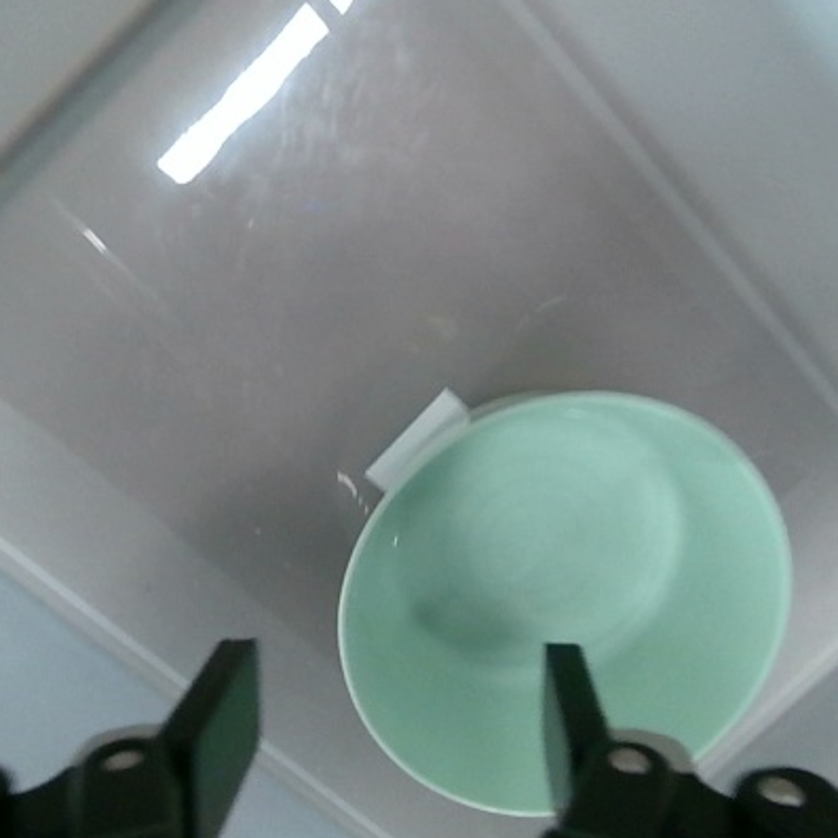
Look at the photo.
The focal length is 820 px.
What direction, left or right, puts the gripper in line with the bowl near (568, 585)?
Right.

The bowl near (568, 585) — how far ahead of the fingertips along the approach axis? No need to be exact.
About 10 centimeters.

